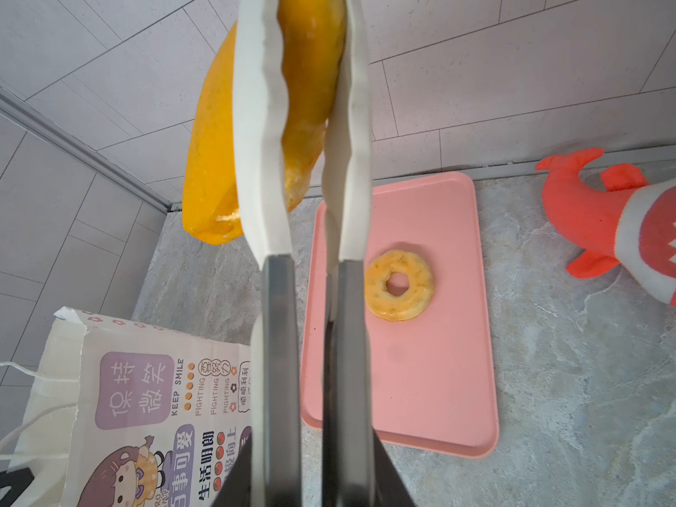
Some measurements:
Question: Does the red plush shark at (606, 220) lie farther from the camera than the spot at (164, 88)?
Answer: No.

